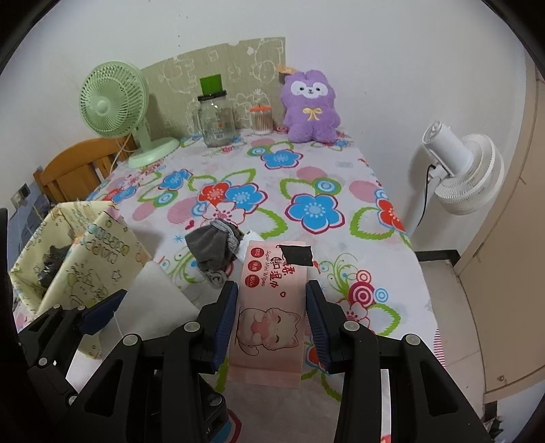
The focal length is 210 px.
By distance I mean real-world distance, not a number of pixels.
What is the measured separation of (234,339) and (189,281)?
134mm

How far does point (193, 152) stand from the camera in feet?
1.592

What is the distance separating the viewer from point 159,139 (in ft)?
1.863

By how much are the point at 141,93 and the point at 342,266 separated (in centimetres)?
52.8

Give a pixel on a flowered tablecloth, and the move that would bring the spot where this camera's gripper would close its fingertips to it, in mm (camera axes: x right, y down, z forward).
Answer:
(306,163), offset (68, -171, 253)

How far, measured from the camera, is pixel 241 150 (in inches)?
17.81

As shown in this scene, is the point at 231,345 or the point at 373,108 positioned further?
the point at 373,108

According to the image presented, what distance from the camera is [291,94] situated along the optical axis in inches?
16.78

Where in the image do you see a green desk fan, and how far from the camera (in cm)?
[114, 102], 30.5 cm

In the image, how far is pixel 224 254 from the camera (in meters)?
0.214

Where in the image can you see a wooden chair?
(78, 163)

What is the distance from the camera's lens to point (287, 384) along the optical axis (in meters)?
0.091

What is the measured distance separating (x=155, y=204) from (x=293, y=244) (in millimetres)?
300

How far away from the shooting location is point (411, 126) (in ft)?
1.661

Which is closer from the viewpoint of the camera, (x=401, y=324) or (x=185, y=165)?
(x=401, y=324)

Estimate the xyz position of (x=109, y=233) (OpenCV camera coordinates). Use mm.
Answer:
(-166, 0, 169)

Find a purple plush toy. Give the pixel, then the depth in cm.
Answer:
(310,105), 41.3 cm

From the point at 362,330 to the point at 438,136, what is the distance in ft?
1.900

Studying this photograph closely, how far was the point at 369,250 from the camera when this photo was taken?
227 millimetres

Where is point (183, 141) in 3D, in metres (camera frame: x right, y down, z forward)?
(-0.271, -0.288, 0.570)

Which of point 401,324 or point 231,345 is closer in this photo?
point 231,345
